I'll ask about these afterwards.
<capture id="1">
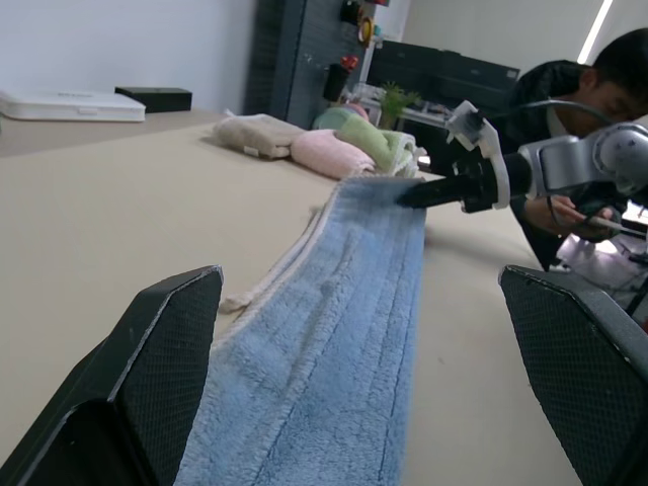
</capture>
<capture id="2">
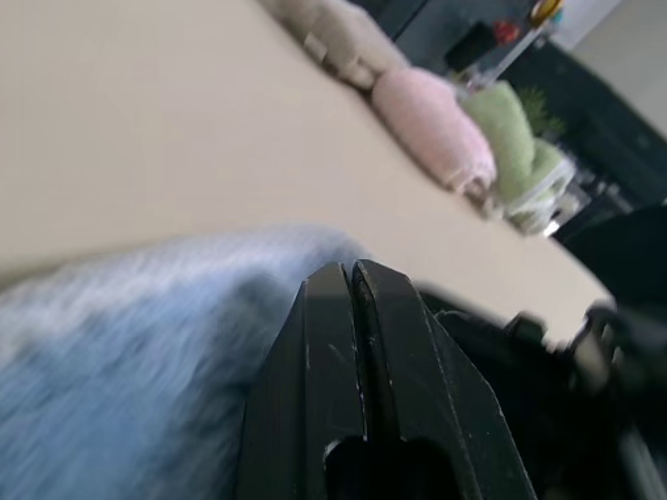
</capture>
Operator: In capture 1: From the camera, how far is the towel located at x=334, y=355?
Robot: 22 centimeters
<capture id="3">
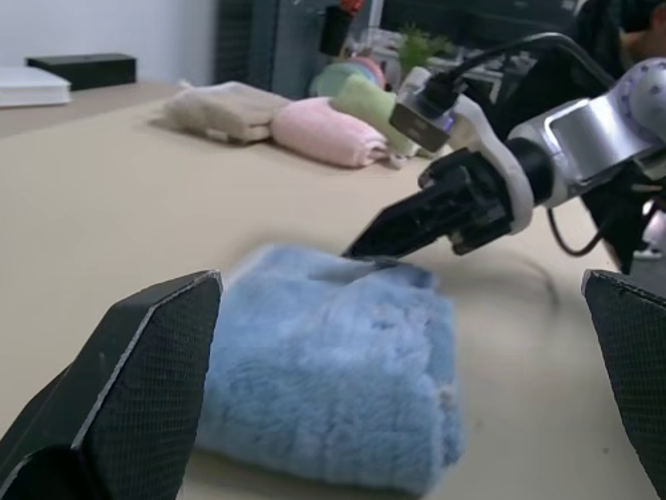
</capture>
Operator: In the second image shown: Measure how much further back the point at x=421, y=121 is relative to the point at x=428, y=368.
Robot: 38 centimeters
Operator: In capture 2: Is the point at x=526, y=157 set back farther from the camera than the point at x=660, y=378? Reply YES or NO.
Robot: YES
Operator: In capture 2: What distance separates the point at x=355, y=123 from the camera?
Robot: 40 centimeters
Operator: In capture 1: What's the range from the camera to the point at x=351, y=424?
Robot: 18 centimeters
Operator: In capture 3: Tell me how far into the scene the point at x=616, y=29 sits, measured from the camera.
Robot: 103 centimeters
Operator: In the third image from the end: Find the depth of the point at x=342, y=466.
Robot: 16 centimeters
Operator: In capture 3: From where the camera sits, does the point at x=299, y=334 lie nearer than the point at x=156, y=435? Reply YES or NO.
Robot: NO
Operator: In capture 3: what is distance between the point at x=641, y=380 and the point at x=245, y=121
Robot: 55 centimeters
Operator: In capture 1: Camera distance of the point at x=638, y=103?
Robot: 80 centimeters
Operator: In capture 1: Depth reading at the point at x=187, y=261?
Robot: 29 centimeters
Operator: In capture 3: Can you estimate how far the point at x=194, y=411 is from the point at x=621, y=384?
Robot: 7 centimeters
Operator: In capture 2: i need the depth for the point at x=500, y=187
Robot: 48 centimeters
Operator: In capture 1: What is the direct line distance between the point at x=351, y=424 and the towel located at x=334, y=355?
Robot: 4 centimeters
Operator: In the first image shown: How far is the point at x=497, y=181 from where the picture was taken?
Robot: 39 centimeters
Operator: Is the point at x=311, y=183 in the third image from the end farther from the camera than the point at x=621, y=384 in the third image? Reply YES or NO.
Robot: YES
